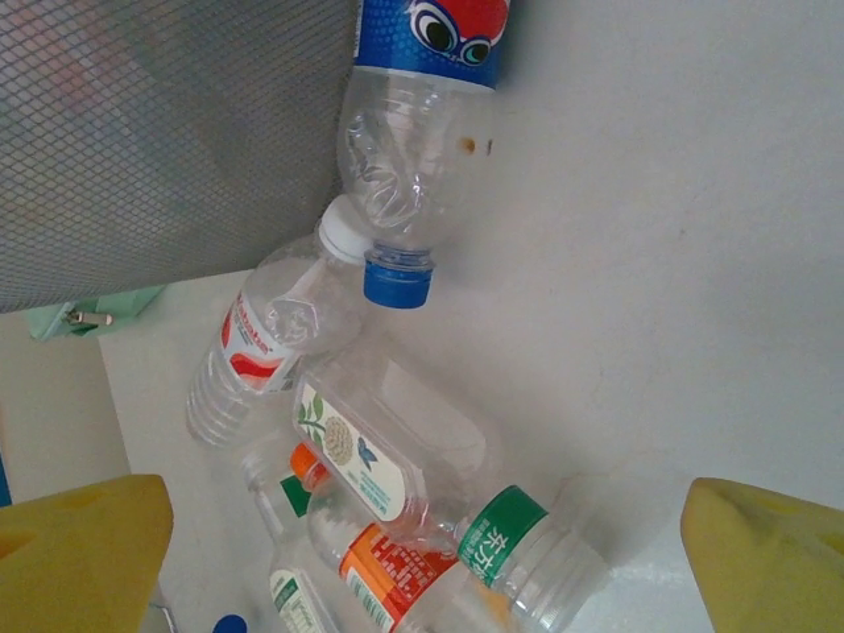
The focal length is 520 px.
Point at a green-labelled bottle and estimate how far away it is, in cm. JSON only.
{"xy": [508, 541], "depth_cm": 19.8}
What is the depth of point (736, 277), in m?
0.168
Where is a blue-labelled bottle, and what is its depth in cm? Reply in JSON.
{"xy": [409, 132], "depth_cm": 19.3}
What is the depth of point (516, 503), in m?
0.209
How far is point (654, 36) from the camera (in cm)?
17.3
